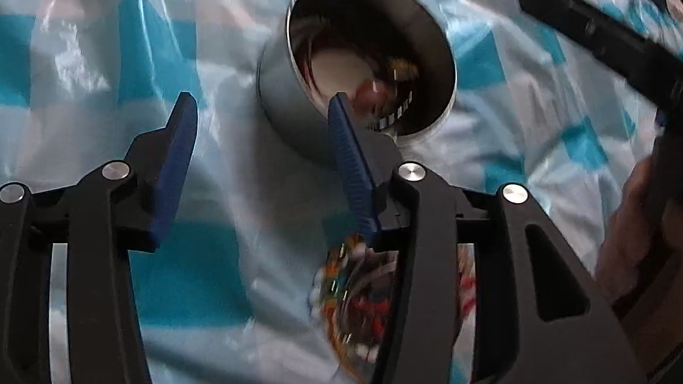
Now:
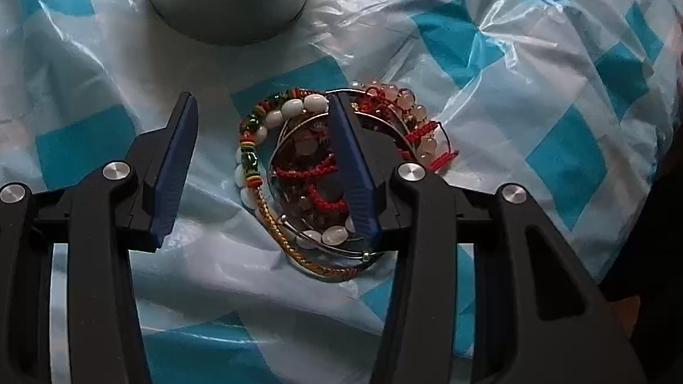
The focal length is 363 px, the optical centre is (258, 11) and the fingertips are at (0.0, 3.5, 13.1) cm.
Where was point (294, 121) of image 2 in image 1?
[375, 261]
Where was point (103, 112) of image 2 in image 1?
[207, 225]
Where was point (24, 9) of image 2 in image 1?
[124, 75]
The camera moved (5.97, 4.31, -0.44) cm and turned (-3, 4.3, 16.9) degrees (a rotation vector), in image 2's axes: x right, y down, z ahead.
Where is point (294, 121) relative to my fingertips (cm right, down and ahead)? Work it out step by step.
Match in image 1: (375, 261)
Lens distortion: too large to triangulate
Estimated depth ≈ 14.9 cm
Right of the camera ≈ 1.5 cm
Down from the camera ≈ 4.7 cm
Offset = (right, down, depth) - fingertips = (1.5, 4.7, 14.9) - (0.0, 3.5, 13.1) = (1.5, 1.2, 1.8) cm
If I closed now, would that point be between the fingertips? maybe
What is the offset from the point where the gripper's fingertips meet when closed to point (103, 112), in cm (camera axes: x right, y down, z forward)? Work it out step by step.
Match in image 1: (207, 225)
Lens distortion: too large to triangulate
Estimated depth ≈ 13.8 cm
Right of the camera ≈ -6.5 cm
Down from the camera ≈ 4.2 cm
Offset = (right, down, depth) - fingertips = (-6.5, 4.2, 13.8) - (0.0, 3.5, 13.1) = (-6.5, 0.7, 0.7) cm
If I closed now, would that point be between the fingertips? no
